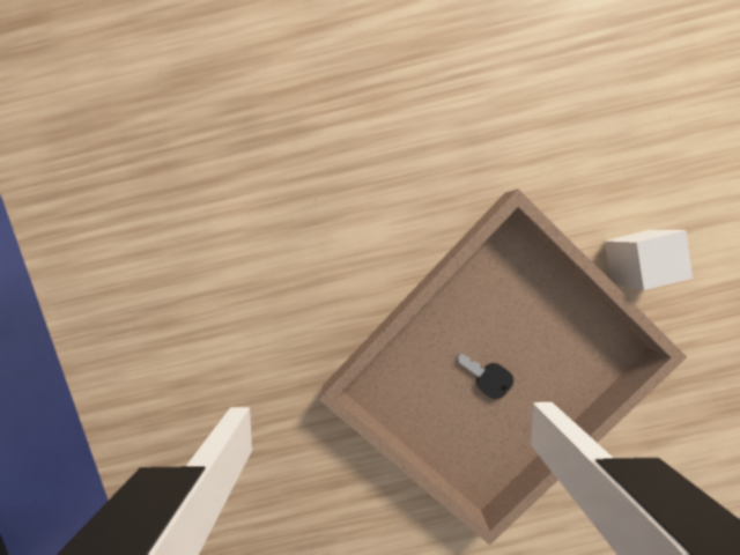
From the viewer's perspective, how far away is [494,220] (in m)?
0.219

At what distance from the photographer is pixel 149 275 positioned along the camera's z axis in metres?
0.242

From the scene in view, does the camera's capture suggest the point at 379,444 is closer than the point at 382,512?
Yes

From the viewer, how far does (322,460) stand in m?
0.260

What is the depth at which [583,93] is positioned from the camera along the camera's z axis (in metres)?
0.231

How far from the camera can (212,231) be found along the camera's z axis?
239mm

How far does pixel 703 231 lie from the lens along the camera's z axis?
9.58 inches

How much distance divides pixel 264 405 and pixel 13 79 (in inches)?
10.19

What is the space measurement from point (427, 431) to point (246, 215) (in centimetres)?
19.1

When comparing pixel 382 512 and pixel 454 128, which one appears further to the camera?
pixel 382 512

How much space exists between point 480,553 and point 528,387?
0.132 m

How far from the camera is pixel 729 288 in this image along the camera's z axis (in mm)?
248

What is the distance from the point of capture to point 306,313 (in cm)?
24.7

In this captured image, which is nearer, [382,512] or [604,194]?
[604,194]

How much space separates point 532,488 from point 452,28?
300 mm

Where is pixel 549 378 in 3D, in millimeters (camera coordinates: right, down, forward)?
(124, 70, 251)

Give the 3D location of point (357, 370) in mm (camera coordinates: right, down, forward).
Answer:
(-8, 58, 229)
